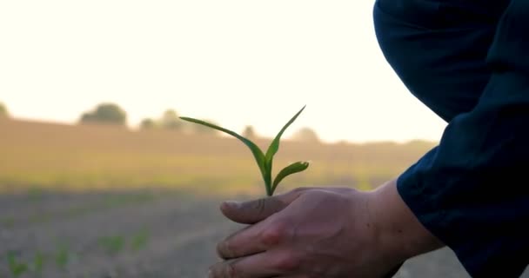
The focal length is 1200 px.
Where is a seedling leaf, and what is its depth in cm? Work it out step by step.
Position in the image: (244, 140)
Opposite edges: (181, 116), (269, 174)
Span in the image = √((269 - 181)² + (174 - 116)²) = 105 px
Actual span ≈ 9.0 cm
Depth = focal length · actual span / span in the image = 1200 · 9.0 / 105 = 102.9 cm
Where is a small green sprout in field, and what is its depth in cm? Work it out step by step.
Position in the image: (264, 156)
Opposite edges: (181, 116), (297, 172)
Span in the image = √((297 - 181)² + (172 - 116)²) = 129 px
Actual span ≈ 11.0 cm
Depth = focal length · actual span / span in the image = 1200 · 11.0 / 129 = 102.3 cm
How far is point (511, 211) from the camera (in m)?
0.882
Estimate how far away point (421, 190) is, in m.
0.894
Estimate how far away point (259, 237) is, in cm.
94.8
